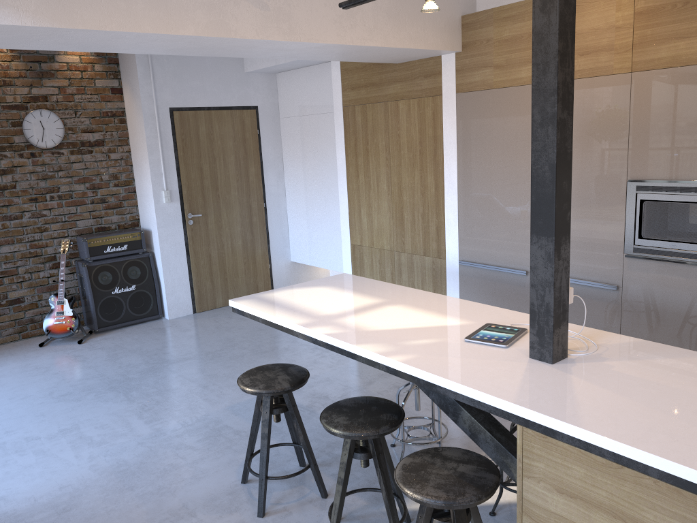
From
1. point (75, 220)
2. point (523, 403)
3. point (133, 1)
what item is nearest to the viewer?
point (523, 403)

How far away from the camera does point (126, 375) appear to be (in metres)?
4.79

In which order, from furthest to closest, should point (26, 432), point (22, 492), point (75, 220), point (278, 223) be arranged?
point (278, 223)
point (75, 220)
point (26, 432)
point (22, 492)

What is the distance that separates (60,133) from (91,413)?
117 inches

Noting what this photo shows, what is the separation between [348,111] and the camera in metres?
4.98

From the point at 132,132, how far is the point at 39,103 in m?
0.86

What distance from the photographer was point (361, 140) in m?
4.91

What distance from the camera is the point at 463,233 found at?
13.9 ft

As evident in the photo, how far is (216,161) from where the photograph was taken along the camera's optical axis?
6342 millimetres

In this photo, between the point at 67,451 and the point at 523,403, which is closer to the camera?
the point at 523,403

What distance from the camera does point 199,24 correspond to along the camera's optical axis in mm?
2846

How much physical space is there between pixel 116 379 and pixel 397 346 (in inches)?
121

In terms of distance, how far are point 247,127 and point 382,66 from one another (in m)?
2.37

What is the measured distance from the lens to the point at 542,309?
2165 mm

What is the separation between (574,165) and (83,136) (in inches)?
184

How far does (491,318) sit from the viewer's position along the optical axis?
2744 millimetres

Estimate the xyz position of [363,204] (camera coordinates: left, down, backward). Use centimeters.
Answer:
(-13, -55, -504)

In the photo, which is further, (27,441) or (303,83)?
(303,83)

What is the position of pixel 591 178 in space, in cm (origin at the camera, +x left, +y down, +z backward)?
(-138, -53, -342)

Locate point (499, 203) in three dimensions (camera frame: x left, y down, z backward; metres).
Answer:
(-0.99, -0.44, -3.95)

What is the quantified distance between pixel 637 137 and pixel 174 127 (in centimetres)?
439

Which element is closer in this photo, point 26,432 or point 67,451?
point 67,451

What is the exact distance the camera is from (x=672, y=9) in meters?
2.94
